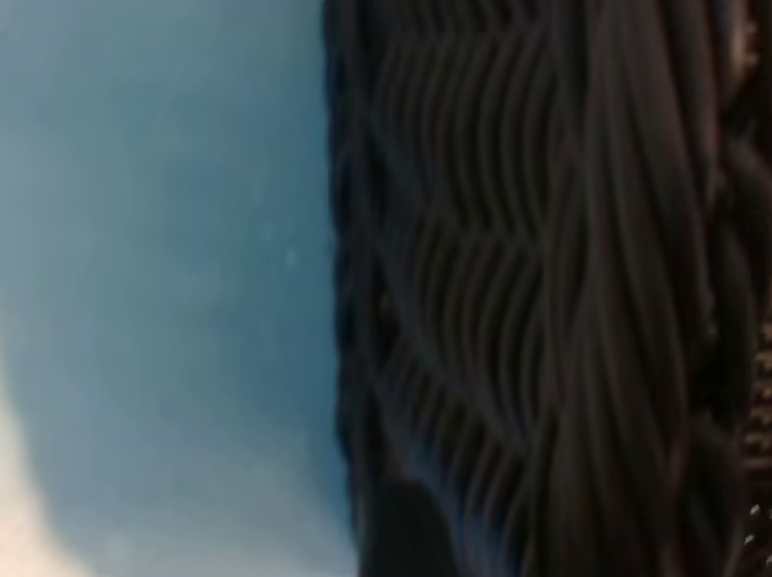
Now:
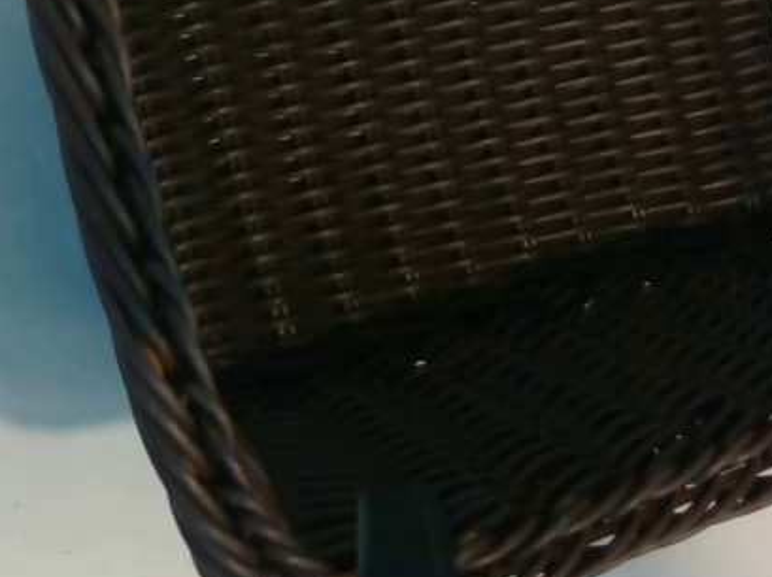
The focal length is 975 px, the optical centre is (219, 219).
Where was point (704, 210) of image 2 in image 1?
out of view
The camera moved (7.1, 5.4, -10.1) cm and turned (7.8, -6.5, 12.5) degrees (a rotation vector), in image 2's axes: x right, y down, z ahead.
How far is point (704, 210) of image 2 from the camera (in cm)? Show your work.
Match in image 1: out of view, so can't triangulate
Depth by eye: about 34.7 cm
